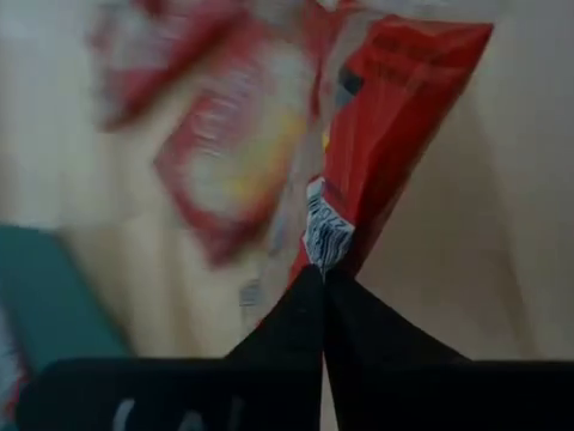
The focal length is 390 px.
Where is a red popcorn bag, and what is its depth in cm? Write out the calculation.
Position in the image: (224, 159)
Edges: (190, 225), (300, 42)
Size in the image = √((300 - 190)² + (225 - 42)²) = 214 px
Physical size ≈ 14.4 cm
Depth = focal length × physical size / size in the image = 390 × 14.4 / 214 = 26.2 cm
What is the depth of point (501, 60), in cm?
18.4
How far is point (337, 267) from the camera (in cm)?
10.2
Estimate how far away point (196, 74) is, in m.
0.28
